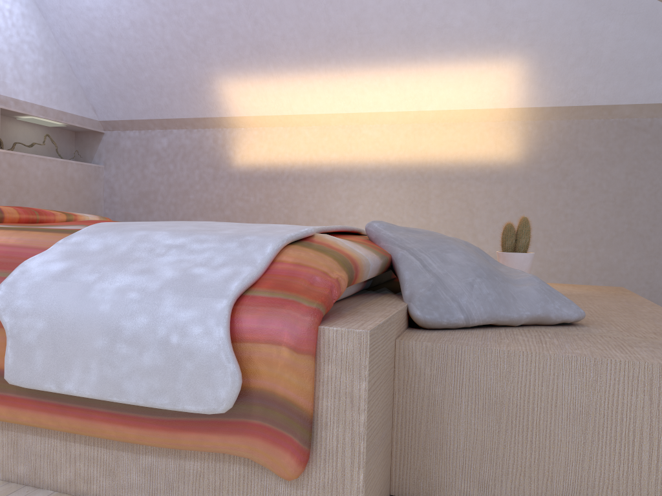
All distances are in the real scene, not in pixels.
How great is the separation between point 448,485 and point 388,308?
349mm

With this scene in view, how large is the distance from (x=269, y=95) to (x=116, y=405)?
3.38 meters

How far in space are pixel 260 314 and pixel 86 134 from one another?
4.44 m

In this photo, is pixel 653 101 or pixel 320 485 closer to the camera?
pixel 320 485

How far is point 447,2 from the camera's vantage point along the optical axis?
131 inches

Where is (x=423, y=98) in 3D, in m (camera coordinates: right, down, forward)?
(0.61, -0.99, 3.80)

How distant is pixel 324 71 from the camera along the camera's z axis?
383 cm

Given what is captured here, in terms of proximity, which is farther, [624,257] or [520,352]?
[624,257]

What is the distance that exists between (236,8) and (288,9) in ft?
1.13

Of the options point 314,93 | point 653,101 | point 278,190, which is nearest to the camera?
point 653,101

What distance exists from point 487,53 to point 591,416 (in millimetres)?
2929

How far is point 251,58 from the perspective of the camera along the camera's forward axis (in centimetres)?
390

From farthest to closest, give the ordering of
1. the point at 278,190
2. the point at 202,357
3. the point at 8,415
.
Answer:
the point at 278,190 → the point at 8,415 → the point at 202,357

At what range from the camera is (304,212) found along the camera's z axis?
4.22 m

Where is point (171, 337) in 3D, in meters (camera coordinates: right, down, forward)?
(-0.26, 0.14, 0.92)

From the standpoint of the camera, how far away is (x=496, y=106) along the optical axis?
12.2ft

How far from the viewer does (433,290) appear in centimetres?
125

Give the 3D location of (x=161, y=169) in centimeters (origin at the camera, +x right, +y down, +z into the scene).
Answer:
(-135, -63, 457)

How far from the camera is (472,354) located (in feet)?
3.46

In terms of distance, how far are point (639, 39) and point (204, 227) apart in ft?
9.97

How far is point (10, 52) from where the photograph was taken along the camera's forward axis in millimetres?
3815

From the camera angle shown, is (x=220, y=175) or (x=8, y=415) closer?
(x=8, y=415)

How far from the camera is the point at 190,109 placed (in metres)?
4.34
